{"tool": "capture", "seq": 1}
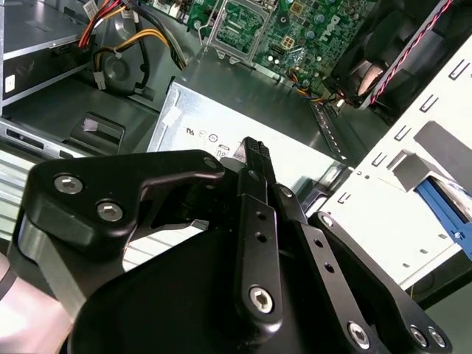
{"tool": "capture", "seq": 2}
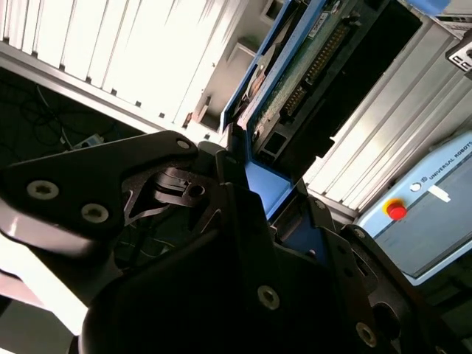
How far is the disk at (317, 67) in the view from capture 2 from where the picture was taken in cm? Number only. 11.6
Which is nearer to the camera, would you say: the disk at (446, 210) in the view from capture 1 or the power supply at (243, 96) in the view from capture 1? power supply
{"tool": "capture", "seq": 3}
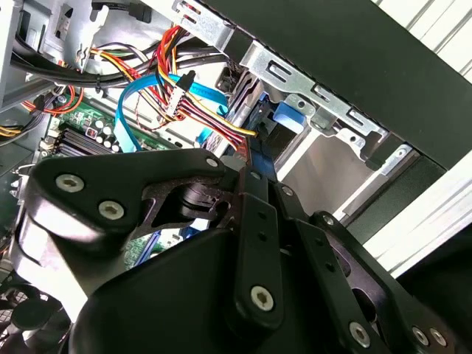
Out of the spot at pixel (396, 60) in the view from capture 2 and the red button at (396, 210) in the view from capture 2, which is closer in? spot at pixel (396, 60) in the view from capture 2
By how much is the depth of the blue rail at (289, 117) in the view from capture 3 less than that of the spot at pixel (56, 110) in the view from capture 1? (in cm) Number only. 11.7
